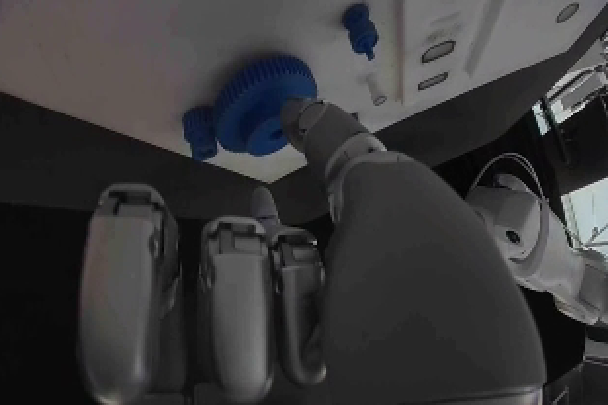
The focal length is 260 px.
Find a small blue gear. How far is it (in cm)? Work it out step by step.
Location: (247, 110)
Edge pixels: (231, 152), (291, 58)
Size in pixels = sqrt((291 - 231)^2 + (152 - 58)^2) = 112 px
True size: about 5.6 cm
Distance = focal length * true size / size in pixels = 260 * 5.6 / 112 = 13.0 cm
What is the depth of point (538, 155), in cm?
116.1
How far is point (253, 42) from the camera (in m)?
0.111
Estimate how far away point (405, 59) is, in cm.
15.0
